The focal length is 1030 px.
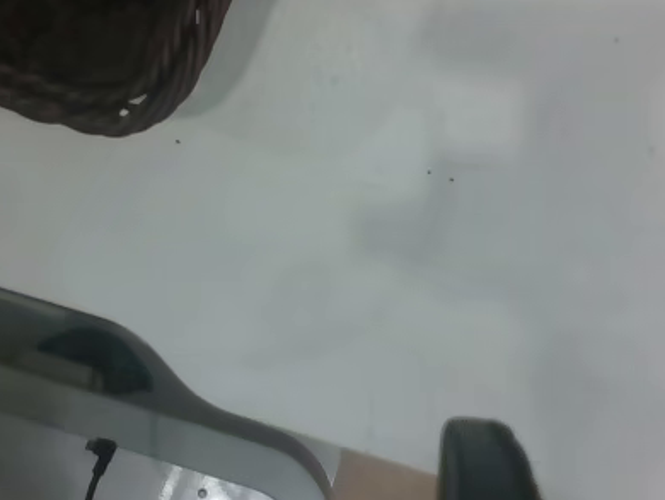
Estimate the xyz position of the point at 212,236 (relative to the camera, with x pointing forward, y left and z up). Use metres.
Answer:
(0.444, 0.052, 0.006)

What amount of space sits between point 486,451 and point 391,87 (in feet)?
1.05

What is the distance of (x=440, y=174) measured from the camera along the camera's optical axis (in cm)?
43.3

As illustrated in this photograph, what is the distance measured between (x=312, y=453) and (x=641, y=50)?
0.50 meters

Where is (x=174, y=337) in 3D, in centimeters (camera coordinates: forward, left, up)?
(45.2, 6.9, -3.8)

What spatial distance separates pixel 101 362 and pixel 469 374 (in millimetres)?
520

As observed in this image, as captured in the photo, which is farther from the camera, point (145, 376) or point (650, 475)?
point (145, 376)

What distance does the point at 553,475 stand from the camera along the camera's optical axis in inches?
17.86

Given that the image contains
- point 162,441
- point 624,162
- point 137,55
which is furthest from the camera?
point 162,441

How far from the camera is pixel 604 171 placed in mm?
429

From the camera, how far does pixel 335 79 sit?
42.8 centimetres

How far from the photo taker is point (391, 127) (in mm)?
431

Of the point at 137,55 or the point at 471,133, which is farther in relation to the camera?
the point at 471,133

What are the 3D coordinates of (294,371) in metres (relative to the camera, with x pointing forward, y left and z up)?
(0.452, 0.017, -0.053)

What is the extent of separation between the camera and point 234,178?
438mm

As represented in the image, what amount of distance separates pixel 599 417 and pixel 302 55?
19.5cm

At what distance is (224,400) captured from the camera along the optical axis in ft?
1.50

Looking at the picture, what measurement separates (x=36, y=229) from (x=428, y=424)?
19.1 cm

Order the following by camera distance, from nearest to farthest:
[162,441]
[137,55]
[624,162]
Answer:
[137,55], [624,162], [162,441]

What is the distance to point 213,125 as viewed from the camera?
0.43 m

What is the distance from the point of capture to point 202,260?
446 millimetres

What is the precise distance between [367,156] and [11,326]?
0.61m
